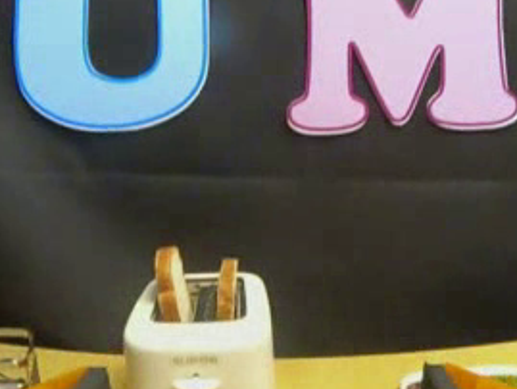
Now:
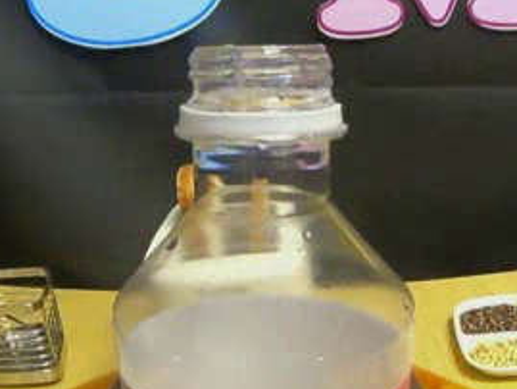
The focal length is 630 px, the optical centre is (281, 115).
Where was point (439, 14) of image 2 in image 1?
[400, 114]
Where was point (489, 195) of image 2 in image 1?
[438, 279]
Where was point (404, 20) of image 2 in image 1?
[368, 119]
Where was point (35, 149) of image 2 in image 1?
[17, 219]
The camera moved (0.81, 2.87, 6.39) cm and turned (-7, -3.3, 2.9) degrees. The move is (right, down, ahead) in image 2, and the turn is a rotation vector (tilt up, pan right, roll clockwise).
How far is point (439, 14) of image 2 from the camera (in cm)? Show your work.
Match in image 1: (400, 114)
Lens distortion: too large to triangulate
Depth by eye ~ 77.7 cm
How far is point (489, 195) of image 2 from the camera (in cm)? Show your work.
Match in image 1: (438, 279)
Lens distortion: too large to triangulate
Depth by eye ~ 80.3 cm
